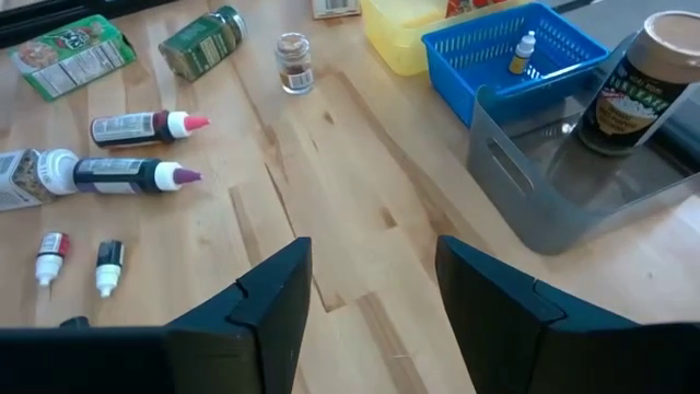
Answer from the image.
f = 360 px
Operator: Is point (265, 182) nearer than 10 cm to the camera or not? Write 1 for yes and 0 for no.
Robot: 0
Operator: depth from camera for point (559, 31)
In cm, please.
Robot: Close to 37.9 cm.
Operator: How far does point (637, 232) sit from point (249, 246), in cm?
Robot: The distance is about 33.1 cm.
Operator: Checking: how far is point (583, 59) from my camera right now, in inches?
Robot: Looks like 14.3 in.
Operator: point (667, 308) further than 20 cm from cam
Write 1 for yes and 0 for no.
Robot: 1
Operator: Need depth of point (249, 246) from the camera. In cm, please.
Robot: The depth is 31.5 cm.
